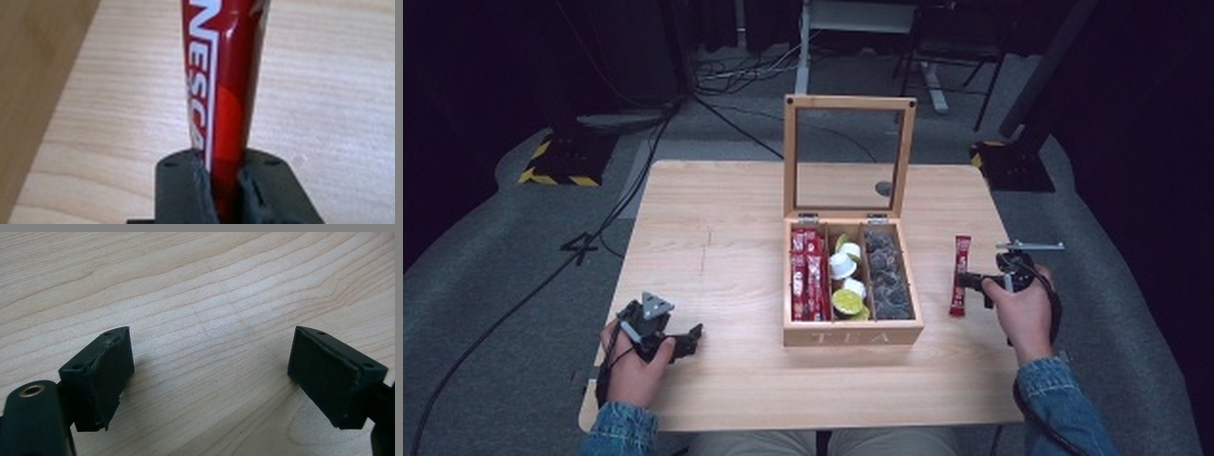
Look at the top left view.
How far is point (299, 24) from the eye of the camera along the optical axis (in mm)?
191

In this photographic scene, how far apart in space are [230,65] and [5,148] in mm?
119

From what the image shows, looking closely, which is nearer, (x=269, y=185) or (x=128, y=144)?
(x=269, y=185)

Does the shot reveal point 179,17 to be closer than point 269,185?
No

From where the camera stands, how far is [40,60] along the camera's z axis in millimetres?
189

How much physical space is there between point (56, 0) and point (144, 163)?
7.1 cm

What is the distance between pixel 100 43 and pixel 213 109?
0.436ft

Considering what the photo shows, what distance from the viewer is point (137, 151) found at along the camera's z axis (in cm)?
18.2

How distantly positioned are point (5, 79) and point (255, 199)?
0.12m

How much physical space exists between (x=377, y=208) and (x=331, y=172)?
0.059 ft

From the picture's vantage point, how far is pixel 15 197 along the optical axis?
0.603ft

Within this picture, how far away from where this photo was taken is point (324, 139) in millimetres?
167

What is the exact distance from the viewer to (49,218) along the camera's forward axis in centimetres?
17.8

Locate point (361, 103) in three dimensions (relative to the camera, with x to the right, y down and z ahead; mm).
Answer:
(54, -3, 170)

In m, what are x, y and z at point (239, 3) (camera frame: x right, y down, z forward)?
(0.006, -0.016, 0.079)

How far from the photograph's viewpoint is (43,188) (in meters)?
0.18

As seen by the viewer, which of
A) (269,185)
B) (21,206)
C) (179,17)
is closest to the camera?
(269,185)

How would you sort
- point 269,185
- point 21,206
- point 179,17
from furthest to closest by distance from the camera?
point 179,17
point 21,206
point 269,185

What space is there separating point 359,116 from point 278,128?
0.03m

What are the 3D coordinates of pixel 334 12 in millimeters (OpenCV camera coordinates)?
(49, -36, 190)

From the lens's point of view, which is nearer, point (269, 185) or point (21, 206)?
point (269, 185)

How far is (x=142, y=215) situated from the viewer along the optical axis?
0.17 metres

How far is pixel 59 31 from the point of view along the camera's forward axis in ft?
0.65
